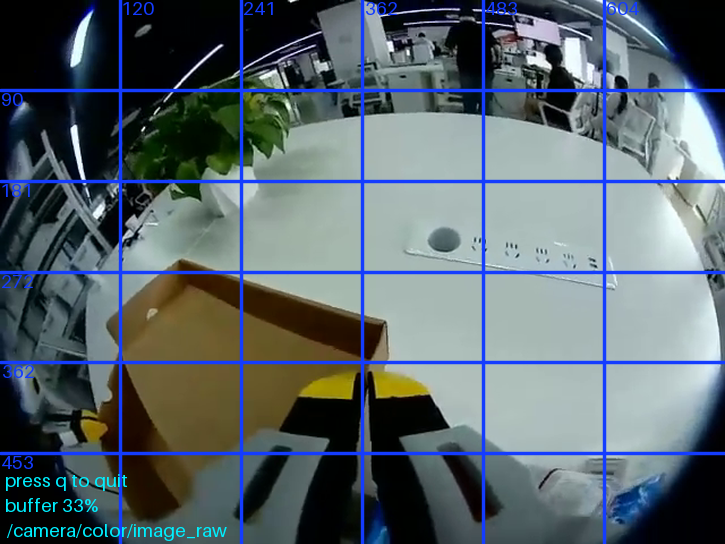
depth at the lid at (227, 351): 18.0 centimeters.
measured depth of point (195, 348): 18.4 centimeters.
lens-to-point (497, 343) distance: 18.7 centimeters.
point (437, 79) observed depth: 205.7 centimeters.
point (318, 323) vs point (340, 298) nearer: Point (318, 323).
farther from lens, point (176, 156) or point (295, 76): Point (295, 76).
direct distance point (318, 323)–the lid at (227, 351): 9.8 centimeters.
